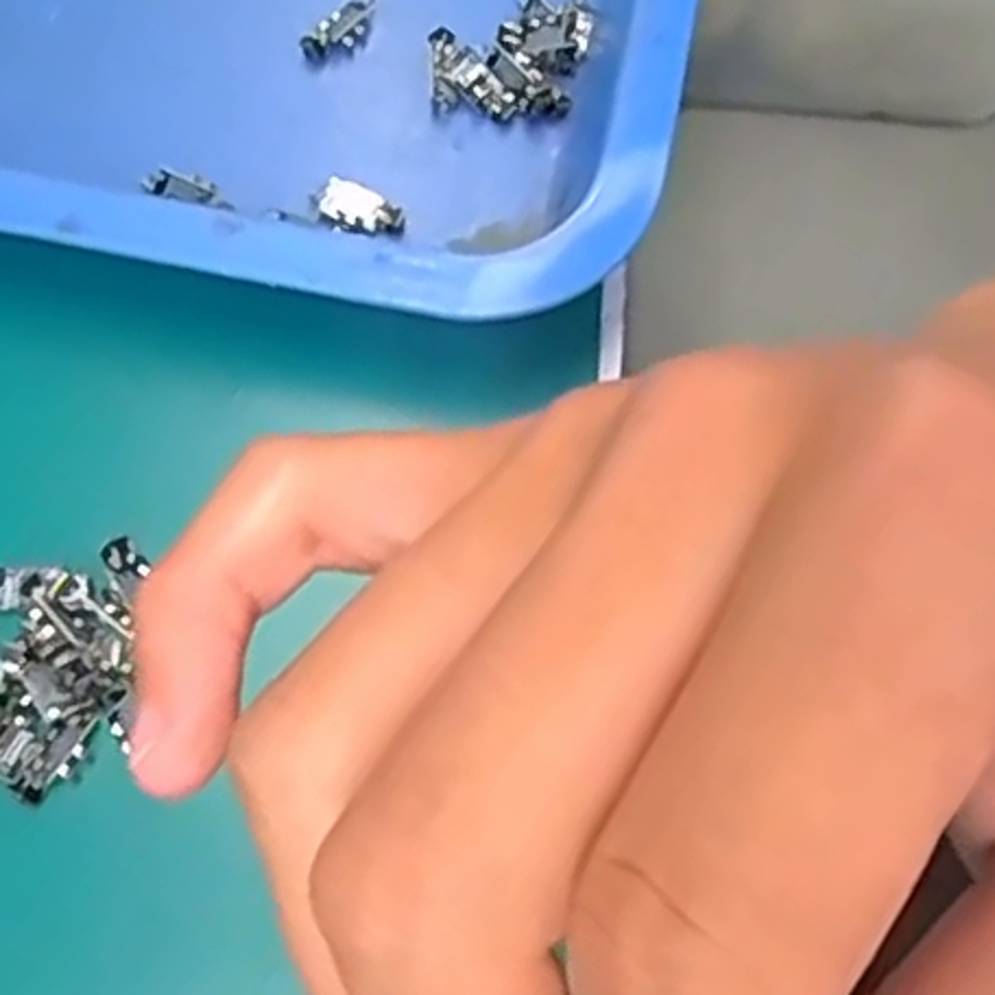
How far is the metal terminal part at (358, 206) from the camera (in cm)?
33.5
